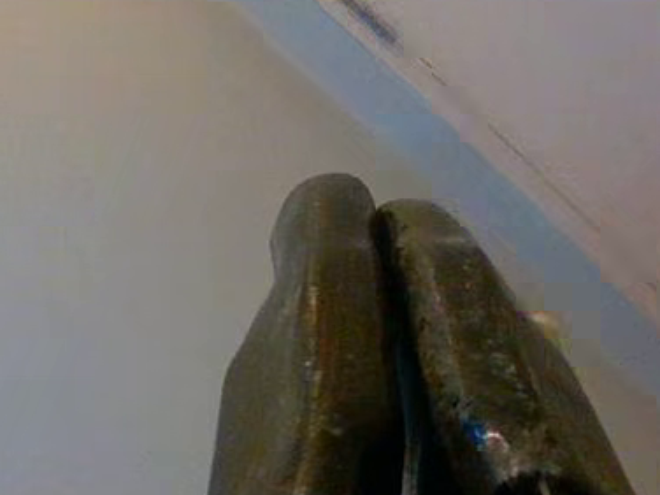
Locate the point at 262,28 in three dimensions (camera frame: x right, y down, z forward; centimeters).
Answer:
(-8.5, -27.4, 87.2)

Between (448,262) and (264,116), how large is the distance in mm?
749

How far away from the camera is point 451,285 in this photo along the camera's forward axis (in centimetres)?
6.8

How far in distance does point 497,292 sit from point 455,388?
13 millimetres

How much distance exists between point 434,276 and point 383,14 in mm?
789

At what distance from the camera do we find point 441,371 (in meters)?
0.063

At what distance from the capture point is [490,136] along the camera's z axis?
848 mm

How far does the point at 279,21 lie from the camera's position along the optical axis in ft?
2.811

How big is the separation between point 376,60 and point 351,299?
2.663ft

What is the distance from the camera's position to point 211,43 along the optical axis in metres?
0.799

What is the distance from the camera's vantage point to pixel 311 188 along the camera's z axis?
8.8cm

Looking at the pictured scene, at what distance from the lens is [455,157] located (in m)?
0.883

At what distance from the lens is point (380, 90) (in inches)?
34.03

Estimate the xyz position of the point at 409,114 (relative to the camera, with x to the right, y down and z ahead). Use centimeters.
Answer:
(9.8, -16.4, 87.0)

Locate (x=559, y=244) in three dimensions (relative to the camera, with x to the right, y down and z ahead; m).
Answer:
(0.289, -0.004, 0.905)

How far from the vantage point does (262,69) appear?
2.681 ft
